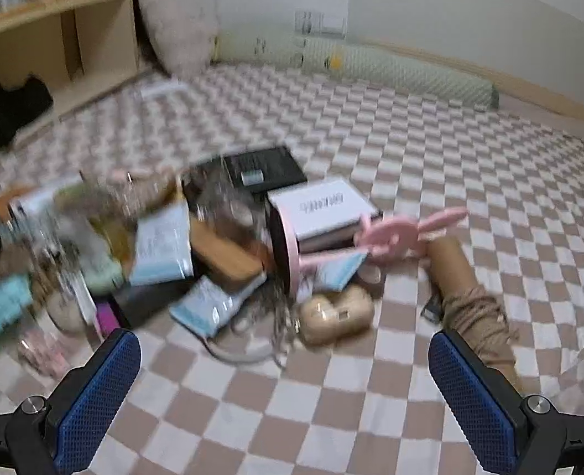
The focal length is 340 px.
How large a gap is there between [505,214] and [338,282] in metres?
0.35

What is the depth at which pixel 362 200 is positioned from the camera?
0.40 m

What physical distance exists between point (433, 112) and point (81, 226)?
80.9 centimetres

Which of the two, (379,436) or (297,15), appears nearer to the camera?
(379,436)

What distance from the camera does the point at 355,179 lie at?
519 millimetres

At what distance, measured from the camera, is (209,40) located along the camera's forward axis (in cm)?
90.0

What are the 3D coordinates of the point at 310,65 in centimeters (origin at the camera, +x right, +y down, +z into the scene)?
(5.6, -50.5, 91.7)

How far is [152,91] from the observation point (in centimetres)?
76.1

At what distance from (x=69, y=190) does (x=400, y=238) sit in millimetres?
397

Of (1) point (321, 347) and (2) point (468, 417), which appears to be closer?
(2) point (468, 417)

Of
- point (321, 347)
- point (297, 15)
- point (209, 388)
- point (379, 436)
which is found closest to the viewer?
point (379, 436)

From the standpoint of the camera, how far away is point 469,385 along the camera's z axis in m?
0.08

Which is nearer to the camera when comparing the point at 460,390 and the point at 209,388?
the point at 460,390

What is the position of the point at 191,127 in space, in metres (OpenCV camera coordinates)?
(-0.201, -0.221, 0.641)

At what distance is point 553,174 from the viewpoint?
0.58 m

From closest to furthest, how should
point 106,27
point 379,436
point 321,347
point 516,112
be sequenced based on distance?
point 379,436 < point 321,347 < point 106,27 < point 516,112

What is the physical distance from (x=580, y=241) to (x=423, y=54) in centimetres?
76.6

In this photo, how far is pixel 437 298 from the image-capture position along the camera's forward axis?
1.130ft

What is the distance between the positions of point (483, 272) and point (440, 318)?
112 millimetres

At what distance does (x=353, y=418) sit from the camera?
0.25 m

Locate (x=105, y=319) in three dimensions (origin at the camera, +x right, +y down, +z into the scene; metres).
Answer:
(-0.193, 0.086, 0.311)

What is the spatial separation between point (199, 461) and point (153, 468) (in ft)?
0.13

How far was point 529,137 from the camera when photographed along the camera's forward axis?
2.351 ft
